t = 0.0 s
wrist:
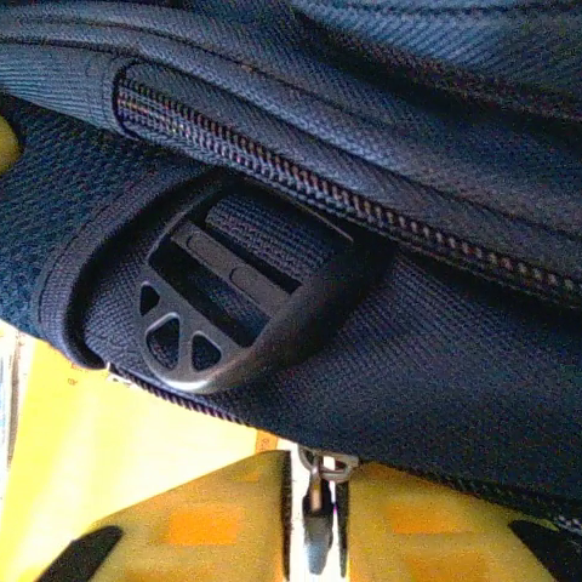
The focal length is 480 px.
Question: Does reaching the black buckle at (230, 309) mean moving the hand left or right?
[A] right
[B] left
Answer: [B] left

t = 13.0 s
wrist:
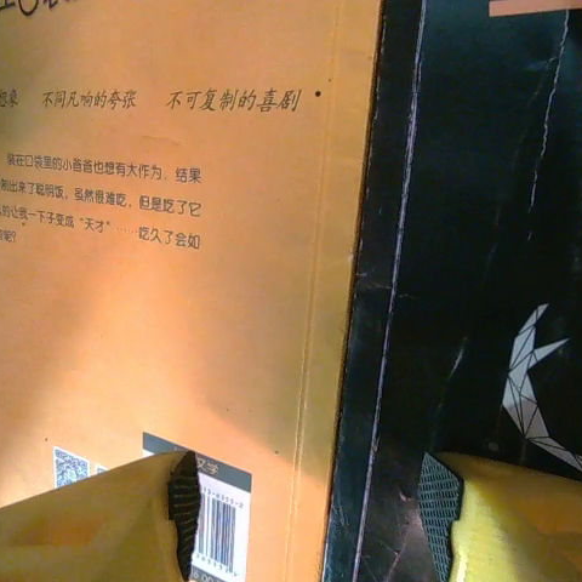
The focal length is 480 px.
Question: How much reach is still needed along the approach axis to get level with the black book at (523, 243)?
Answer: 0.5 cm

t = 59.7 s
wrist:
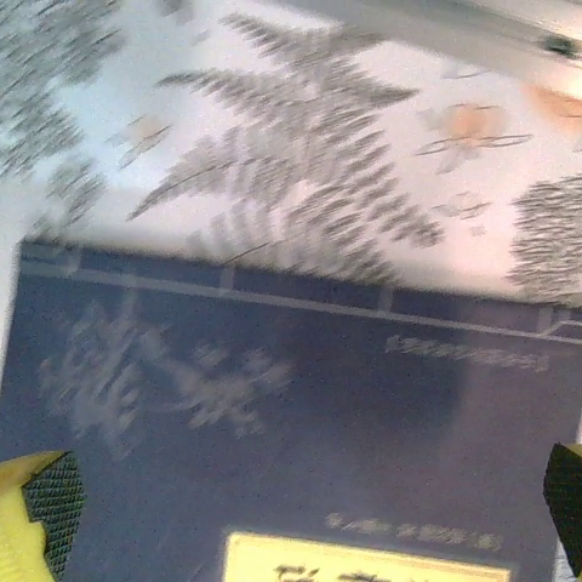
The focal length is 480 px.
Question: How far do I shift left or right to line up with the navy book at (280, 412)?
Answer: 0.9 cm to the left

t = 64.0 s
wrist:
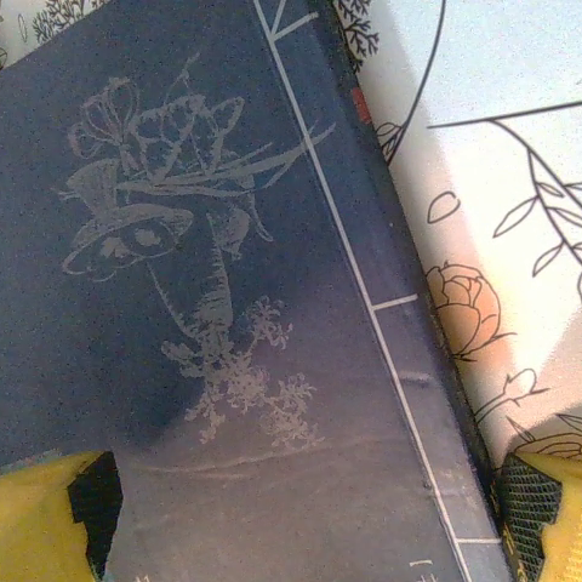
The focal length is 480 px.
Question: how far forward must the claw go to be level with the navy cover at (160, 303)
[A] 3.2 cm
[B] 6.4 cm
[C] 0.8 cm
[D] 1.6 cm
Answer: [A] 3.2 cm

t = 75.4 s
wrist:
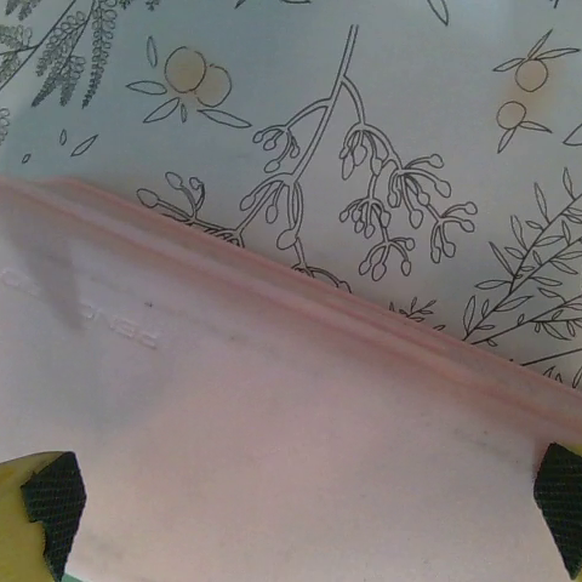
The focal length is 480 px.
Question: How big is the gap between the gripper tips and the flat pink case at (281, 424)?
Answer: 1.6 cm

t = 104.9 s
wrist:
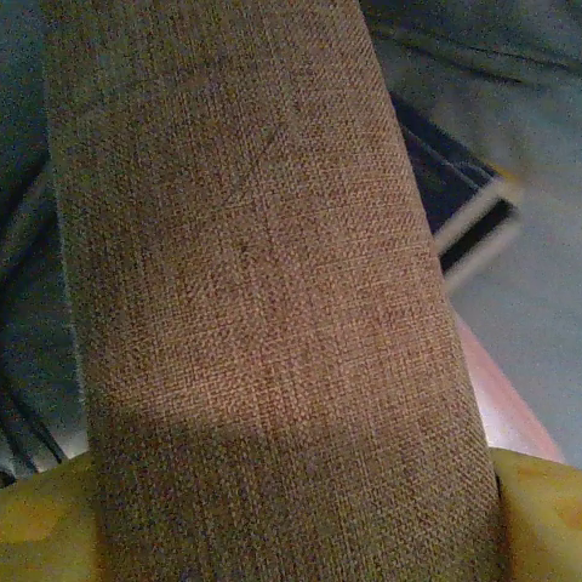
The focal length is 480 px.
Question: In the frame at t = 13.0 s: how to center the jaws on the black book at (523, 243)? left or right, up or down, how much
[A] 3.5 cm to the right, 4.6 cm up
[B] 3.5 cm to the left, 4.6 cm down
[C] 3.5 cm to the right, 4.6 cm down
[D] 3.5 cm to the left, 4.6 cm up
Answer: [A] 3.5 cm to the right, 4.6 cm up

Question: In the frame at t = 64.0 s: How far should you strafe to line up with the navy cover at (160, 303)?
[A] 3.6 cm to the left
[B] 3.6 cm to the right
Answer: [A] 3.6 cm to the left

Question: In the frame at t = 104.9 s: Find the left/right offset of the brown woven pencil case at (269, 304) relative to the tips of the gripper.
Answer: 0.7 cm to the left

